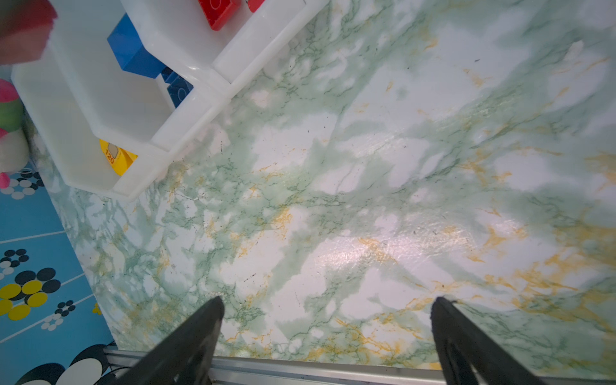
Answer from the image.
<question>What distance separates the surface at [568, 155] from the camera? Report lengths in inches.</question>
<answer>approx. 5.7 in</answer>
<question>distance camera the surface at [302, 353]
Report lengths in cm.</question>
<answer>approx. 28.1 cm</answer>
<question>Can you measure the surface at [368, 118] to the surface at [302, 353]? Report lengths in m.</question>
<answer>approx. 0.284 m</answer>
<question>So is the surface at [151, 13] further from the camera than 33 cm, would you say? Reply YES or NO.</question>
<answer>NO</answer>
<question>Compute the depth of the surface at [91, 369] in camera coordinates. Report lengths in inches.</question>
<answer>approx. 21.3 in</answer>
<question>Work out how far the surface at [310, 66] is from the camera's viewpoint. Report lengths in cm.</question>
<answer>approx. 20.0 cm</answer>
